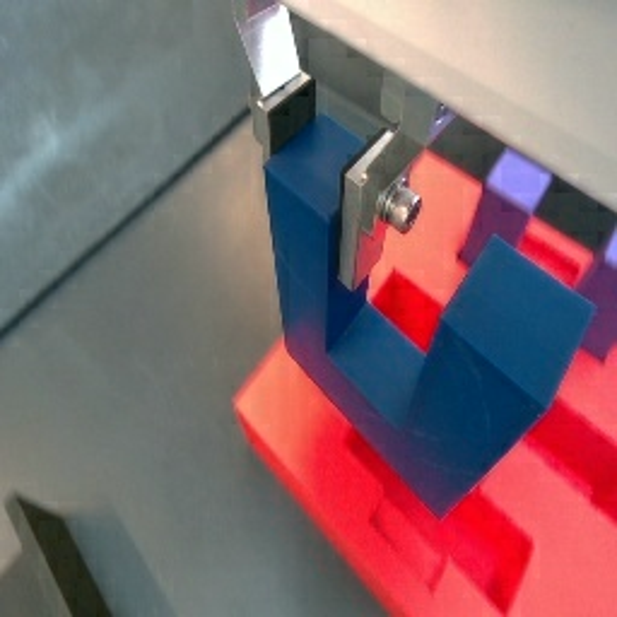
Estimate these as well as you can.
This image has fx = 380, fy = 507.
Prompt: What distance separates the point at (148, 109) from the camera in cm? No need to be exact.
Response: About 39 centimeters.

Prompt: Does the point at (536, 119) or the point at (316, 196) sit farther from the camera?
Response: The point at (316, 196).

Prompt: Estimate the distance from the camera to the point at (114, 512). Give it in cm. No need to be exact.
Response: About 27 centimeters.

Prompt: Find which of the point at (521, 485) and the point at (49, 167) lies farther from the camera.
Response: The point at (49, 167).

